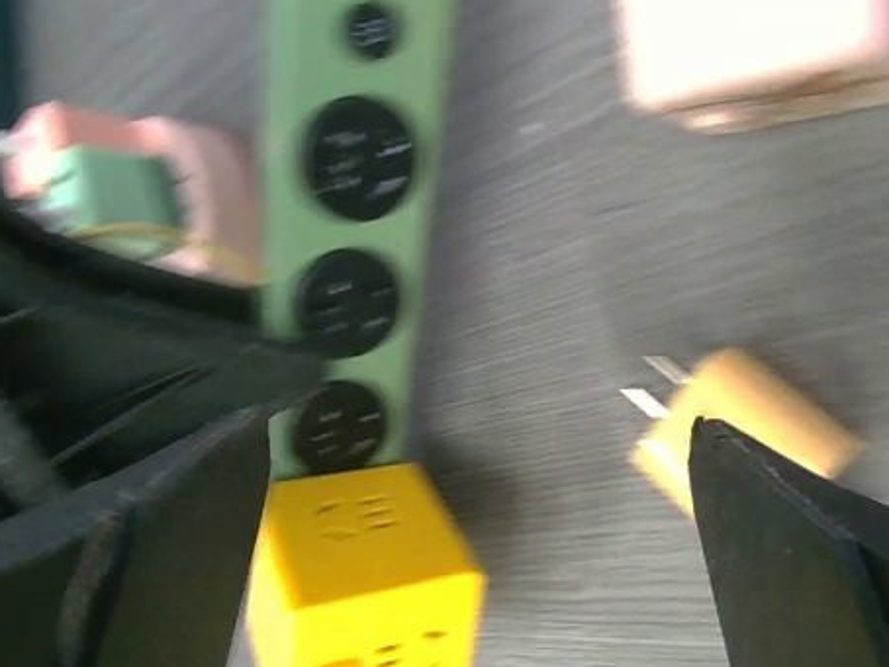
**Question:** Suppose the image is a map with north at the bottom. Is the yellow plug near 731,388 north of the yellow cube near 365,576?
a: yes
b: no
**Answer:** b

**Question:** In the camera's view, which direction should the gripper travel to reach the yellow plug near 731,388, right or left?
a: right
b: left
**Answer:** a

**Question:** If this photo were mirrored left-to-right, would the yellow cube near 365,576 appear on the right or left of the yellow plug near 731,388?
a: left
b: right
**Answer:** b

